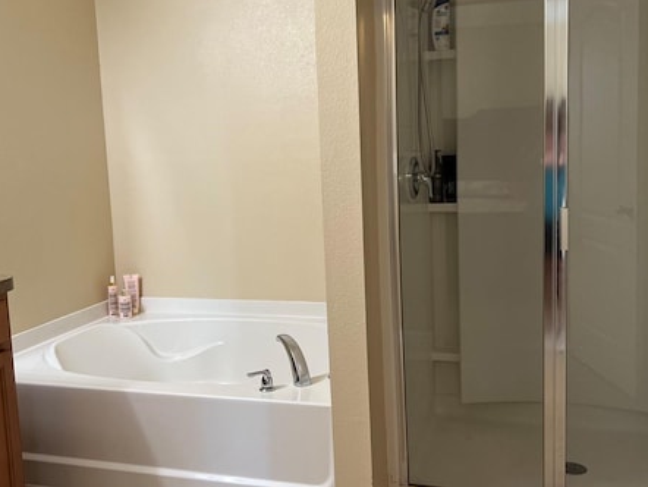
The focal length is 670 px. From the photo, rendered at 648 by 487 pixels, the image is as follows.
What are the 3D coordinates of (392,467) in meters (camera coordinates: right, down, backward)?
(0.23, 0.75, -2.28)

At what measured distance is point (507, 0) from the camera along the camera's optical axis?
244 centimetres

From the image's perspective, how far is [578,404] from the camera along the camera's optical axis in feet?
7.50

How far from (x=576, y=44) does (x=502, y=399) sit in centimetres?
135

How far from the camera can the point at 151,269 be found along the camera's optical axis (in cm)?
332

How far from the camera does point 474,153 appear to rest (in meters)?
2.60

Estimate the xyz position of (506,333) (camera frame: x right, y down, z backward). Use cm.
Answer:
(73, 36, -267)

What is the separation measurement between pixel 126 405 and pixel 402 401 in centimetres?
96

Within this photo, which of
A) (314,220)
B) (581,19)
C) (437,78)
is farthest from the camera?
(314,220)

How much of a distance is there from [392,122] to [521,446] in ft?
4.12

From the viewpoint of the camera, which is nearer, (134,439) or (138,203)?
(134,439)

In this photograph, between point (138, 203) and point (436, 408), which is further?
point (138, 203)

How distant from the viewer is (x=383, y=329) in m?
2.17

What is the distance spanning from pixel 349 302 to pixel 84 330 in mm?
1552

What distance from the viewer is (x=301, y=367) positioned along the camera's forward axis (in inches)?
92.1

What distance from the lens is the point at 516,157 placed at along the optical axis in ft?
8.07

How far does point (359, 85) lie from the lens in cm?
191

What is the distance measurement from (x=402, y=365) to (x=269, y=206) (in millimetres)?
1133

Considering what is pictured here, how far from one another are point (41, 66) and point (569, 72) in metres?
2.15

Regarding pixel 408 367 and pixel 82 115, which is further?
pixel 82 115

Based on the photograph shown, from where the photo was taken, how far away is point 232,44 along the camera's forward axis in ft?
9.93

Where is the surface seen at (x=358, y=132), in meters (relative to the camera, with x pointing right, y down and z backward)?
(0.10, -0.32, -1.91)

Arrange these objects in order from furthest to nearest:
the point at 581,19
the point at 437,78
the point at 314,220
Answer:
the point at 314,220 → the point at 437,78 → the point at 581,19
